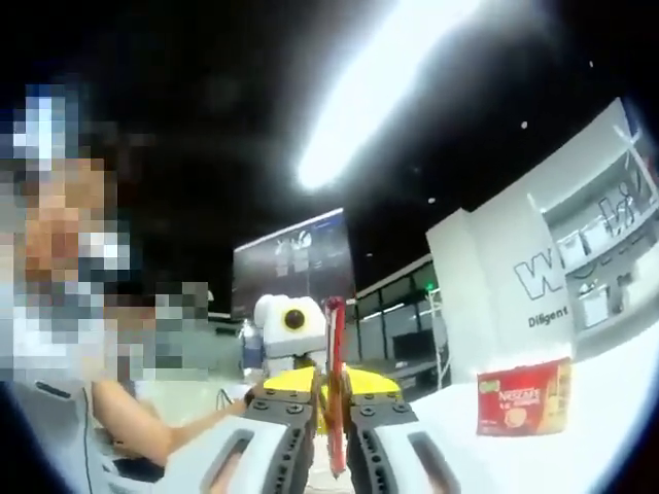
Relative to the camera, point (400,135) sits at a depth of 1.67 metres.
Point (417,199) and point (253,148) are 1.93 metres apart.
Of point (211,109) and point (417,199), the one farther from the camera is point (417,199).
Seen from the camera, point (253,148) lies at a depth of 1.73 metres.
